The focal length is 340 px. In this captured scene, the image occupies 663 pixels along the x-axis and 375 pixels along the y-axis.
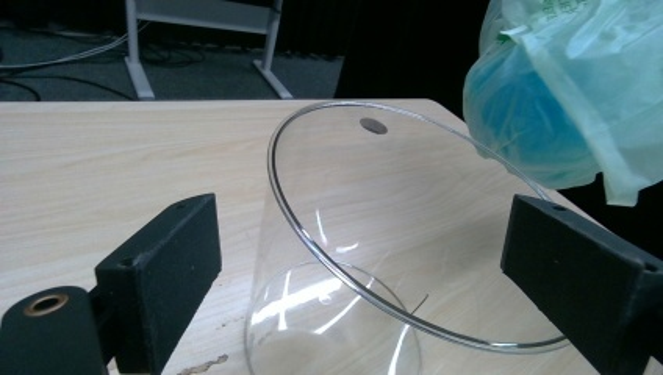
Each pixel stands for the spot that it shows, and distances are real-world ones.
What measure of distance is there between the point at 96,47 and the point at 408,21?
167.2cm

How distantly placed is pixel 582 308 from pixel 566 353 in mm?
324

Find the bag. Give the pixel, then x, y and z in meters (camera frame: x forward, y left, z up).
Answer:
[563, 100], at (0.219, -0.151, 0.057)

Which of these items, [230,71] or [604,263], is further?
[230,71]

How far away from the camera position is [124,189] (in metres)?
0.312

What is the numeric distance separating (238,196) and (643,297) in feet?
1.069

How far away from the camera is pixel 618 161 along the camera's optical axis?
0.208 meters

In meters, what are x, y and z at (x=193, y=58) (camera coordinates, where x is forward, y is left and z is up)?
(2.054, 0.842, 0.786)

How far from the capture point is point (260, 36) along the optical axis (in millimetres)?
2375

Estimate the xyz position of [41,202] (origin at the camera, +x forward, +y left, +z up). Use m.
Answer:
(0.277, 0.238, -0.012)

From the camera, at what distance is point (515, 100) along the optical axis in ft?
0.846

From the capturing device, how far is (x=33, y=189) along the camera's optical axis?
28.4 centimetres

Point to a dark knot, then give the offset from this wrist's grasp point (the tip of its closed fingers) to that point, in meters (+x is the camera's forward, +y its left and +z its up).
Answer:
(374,124), offset (0.098, -0.017, 0.047)

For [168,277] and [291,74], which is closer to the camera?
[168,277]

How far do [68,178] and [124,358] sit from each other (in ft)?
1.031

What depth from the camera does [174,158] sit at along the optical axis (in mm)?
363

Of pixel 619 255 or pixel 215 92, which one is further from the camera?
pixel 215 92

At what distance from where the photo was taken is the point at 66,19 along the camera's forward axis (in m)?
1.815

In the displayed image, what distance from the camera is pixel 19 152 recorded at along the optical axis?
30.9 centimetres
